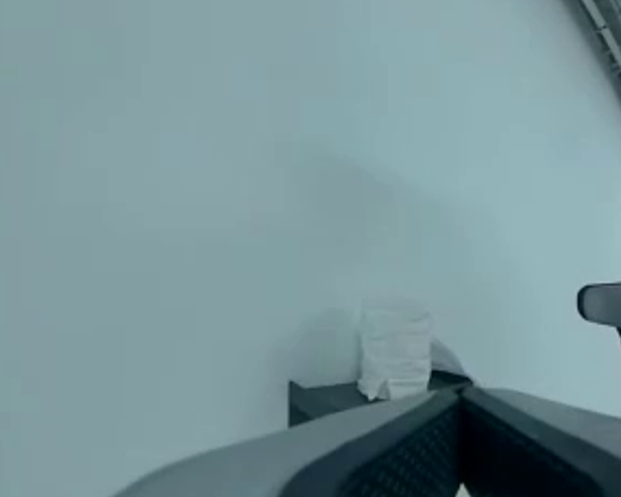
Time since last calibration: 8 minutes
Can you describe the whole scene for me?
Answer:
Most of the view is a plain, pale blue-green wall with soft shadows on it. Near the bottom, a wrinkled white item that looks like paper or a bag sits on a dark surface, partly hidden by grey and black gripper parts. A grey rounded piece pokes in from the right edge, and a striped metallic-looking structure shows in the top right corner.
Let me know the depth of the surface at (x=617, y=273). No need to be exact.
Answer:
Maybe 38 inches.
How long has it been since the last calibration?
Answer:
8 minutes
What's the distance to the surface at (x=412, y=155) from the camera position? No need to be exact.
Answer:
That's 17 inches.
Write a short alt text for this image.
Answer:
A crumpled white item rests on a dark surface against a pale bluish wall, seen past the gripper in the foreground.
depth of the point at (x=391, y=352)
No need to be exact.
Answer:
Around 11 inches.
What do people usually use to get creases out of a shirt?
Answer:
An iron or a steamer
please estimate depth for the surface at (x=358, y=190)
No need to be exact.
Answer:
The surface at (x=358, y=190) sits about 15 inches away.
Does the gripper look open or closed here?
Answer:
It looks closed, as the two dark fingers seem to meet in the lower part of the view.
